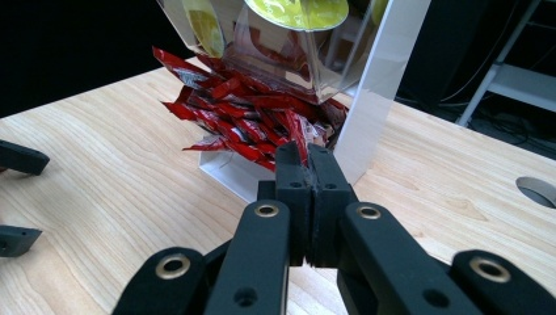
Query: In three-dimensional space, how far apart are the spot at pixel <60, 298> and the spot at pixel <401, 261>?
Result: About 0.236 metres, straight-line.
Query: What's the camera's distance to the spot at pixel <533, 99>?
Result: Estimated at 1.345 metres.
Query: distance from camera to the spot at pixel <401, 261>?
Result: It's 0.056 metres away.
Query: How much is the distance from the spot at pixel <117, 142> to the spot at pixel <317, 256>?
Result: About 0.317 metres apart.
Query: Compare the depth of the spot at pixel <317, 256> and the spot at pixel <60, 298>. Which is farther?
Result: That's the spot at pixel <60, 298>.
Query: How far away does the spot at pixel <42, 222> sit from the point where this was shot?
Result: It's 0.241 metres away.
Query: Please report the distance between the lens and the spot at pixel <354, 147>.
Result: Maybe 0.236 metres.
Query: Quick one: depth of the spot at pixel <117, 142>?
Result: Close to 0.328 metres.
